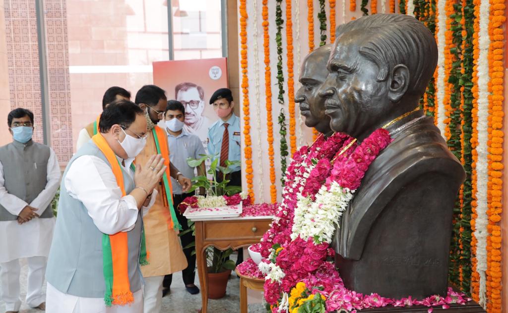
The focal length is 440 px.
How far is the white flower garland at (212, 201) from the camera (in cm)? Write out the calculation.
Opposite edges: (197, 202), (227, 201)
Actual span: about 26.7 cm
Span in pixels = sqrt((227 - 197)^2 + (202 - 201)^2) = 30 px
Depth = focal length * actual span / span in pixels = 440 * 26.7 / 30 = 391.6 cm
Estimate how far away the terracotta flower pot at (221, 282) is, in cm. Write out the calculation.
Opposite edges: (219, 272), (219, 298)
Actual span: about 27.1 cm
Span in pixels = 298 - 272 = 26 px
Depth = focal length * actual span / span in pixels = 440 * 27.1 / 26 = 458.6 cm
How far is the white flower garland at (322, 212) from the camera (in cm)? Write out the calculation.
Opposite edges: (334, 180), (305, 240)
Actual span: about 22.9 cm
Span in pixels = sqrt((334 - 305)^2 + (240 - 180)^2) = 67 px
Depth = focal length * actual span / span in pixels = 440 * 22.9 / 67 = 150.4 cm
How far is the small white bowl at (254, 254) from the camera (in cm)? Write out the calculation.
Opposite edges: (248, 247), (260, 262)
Actual span: about 12.6 cm
Span in pixels = sqrt((260 - 248)^2 + (262 - 247)^2) = 19 px
Depth = focal length * actual span / span in pixels = 440 * 12.6 / 19 = 291.8 cm
